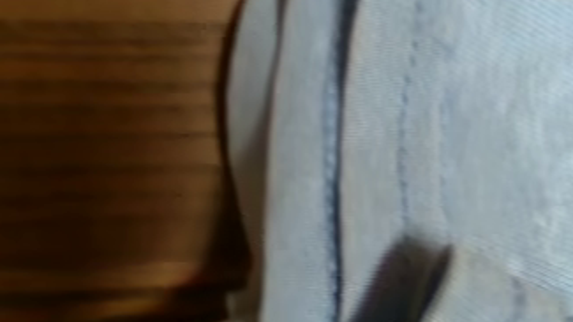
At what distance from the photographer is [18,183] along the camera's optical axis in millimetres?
92

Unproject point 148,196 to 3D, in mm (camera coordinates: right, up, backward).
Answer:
(-23, -6, -96)

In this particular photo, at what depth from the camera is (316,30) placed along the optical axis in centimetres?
8.7

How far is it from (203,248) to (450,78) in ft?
0.16

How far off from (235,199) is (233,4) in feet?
0.11

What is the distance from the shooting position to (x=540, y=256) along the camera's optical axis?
0.310ft

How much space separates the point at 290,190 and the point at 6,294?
5.2cm

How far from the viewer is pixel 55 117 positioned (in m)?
0.09

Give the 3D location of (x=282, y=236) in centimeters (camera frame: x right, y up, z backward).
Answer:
(-0.1, -1.1, -8.1)

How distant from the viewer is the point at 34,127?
3.61 inches

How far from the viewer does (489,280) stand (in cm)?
7.3

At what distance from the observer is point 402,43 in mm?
88

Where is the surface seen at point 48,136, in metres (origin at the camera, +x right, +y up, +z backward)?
(-0.039, 0.004, -0.092)

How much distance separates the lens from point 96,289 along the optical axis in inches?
3.78

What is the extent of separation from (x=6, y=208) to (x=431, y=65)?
0.07 m

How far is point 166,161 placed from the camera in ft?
0.32

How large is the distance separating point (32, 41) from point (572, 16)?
8.7 cm
